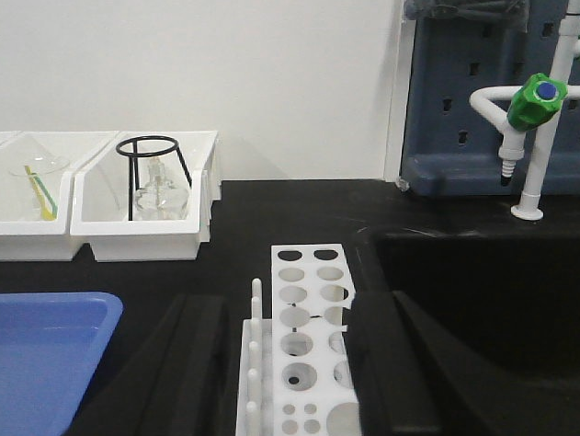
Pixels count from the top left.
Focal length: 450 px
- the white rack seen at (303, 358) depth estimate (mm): 311
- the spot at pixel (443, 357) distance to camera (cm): 8.6
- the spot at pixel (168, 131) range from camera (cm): 75.1
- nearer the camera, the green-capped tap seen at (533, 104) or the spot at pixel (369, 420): spot at pixel (369, 420)
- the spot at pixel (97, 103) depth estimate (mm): 770
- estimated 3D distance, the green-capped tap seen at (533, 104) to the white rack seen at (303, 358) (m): 0.314
